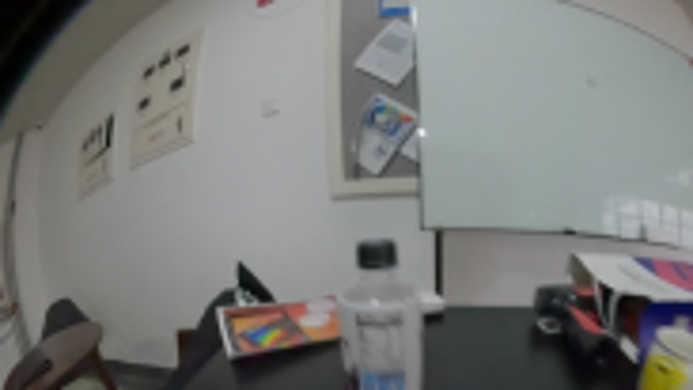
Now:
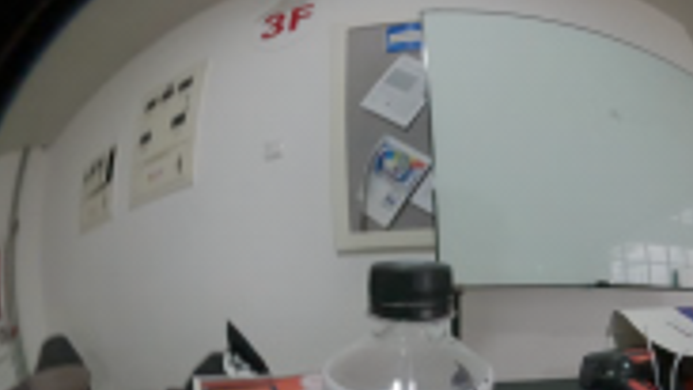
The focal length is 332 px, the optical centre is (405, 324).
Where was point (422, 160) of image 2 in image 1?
[410, 115]
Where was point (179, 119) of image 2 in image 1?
[178, 83]
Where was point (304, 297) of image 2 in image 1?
[302, 240]
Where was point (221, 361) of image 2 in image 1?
[233, 297]
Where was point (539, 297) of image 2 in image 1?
[518, 241]
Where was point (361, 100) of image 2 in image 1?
[354, 61]
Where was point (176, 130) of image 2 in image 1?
[175, 93]
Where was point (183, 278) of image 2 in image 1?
[186, 229]
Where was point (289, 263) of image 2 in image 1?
[287, 209]
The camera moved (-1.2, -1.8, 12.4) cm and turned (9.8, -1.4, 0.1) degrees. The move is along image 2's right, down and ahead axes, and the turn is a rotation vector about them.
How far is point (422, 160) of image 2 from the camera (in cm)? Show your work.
In image 1: (410, 115)
Lens distortion: too large to triangulate
Depth ≈ 109.2 cm
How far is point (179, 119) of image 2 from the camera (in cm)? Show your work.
In image 1: (178, 83)
Lens distortion: too large to triangulate
Depth ≈ 110.6 cm
